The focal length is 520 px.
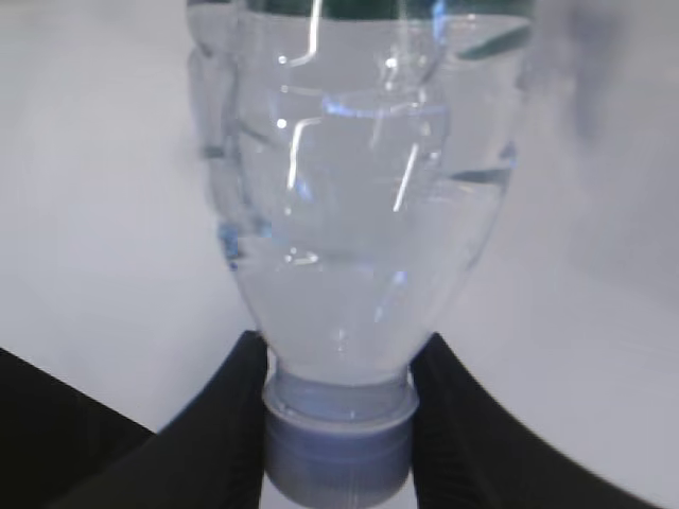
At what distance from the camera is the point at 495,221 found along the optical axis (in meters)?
0.24

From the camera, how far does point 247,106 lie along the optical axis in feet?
0.79

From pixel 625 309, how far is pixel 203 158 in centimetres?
20.7

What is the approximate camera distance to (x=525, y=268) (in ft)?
0.79

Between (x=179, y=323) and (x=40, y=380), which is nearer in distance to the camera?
(x=179, y=323)

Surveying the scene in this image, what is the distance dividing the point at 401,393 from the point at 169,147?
19.5 cm

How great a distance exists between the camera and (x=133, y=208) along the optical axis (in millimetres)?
261

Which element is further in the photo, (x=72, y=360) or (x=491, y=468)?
(x=72, y=360)

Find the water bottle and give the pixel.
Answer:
(350, 191)

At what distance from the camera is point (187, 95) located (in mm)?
244

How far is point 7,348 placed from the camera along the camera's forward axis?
0.29 metres

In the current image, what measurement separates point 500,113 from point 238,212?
0.13m

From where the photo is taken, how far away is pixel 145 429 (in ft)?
0.95

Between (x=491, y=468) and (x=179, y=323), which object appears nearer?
(x=491, y=468)

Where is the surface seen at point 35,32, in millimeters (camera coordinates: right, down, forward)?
(-144, -95, 247)

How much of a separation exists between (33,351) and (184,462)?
0.27 meters

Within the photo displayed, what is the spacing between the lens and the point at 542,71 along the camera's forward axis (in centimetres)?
22.1

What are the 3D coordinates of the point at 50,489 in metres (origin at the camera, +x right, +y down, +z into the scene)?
(-0.175, 0.153, 0.315)
